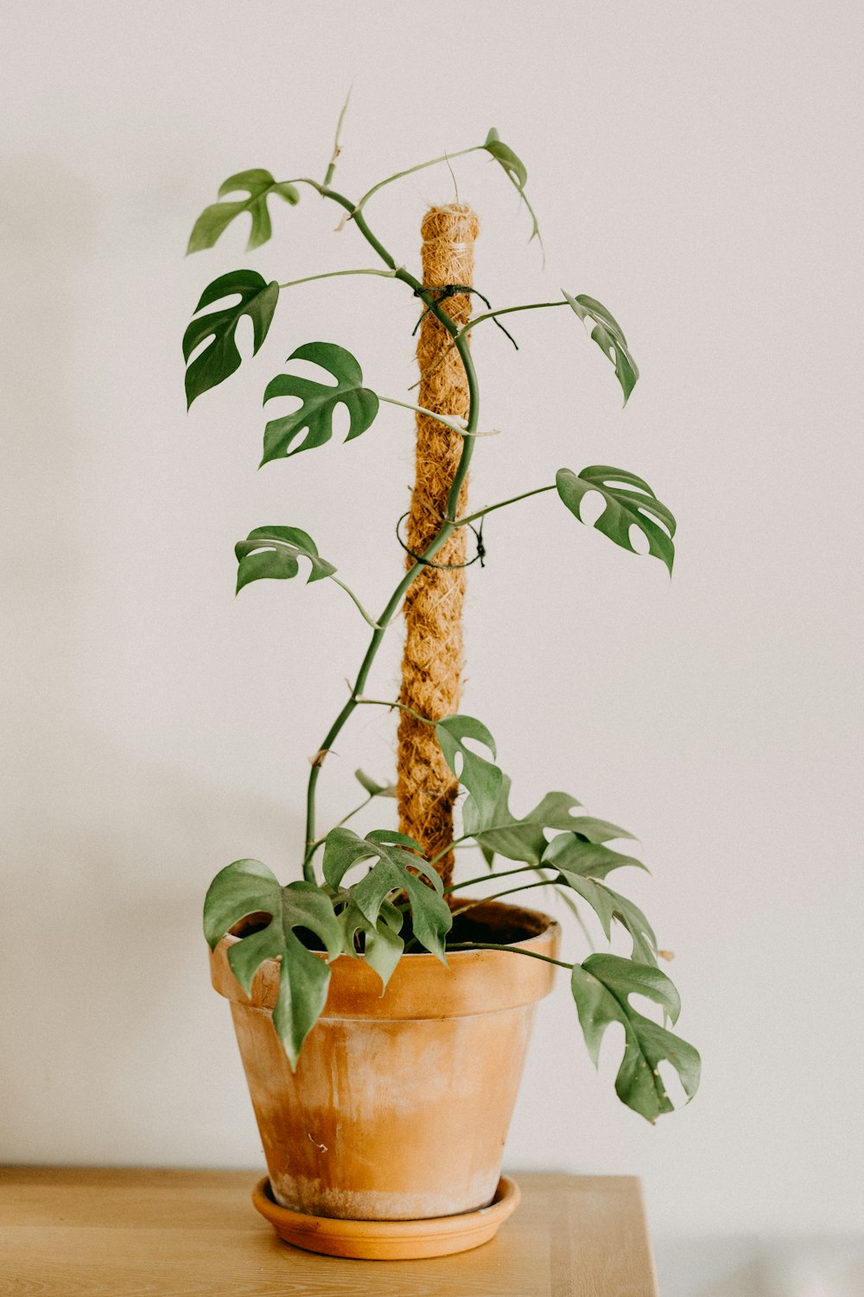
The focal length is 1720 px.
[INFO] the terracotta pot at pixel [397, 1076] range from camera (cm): 92.4
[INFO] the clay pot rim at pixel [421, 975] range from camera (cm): 91.9
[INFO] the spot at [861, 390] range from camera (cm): 108.6
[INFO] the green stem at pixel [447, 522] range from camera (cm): 96.2
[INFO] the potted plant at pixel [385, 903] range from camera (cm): 90.0
